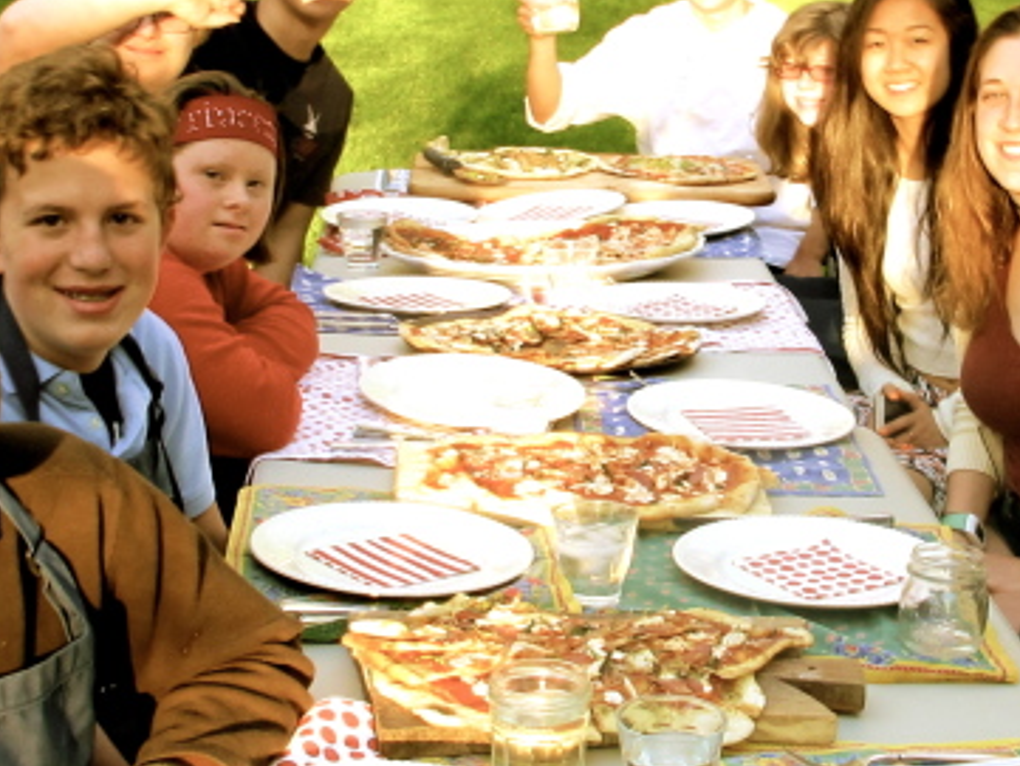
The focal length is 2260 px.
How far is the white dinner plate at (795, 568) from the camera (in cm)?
296.1
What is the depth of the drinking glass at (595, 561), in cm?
271.3
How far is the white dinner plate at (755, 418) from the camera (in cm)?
373.2
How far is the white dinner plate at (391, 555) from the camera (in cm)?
293.4
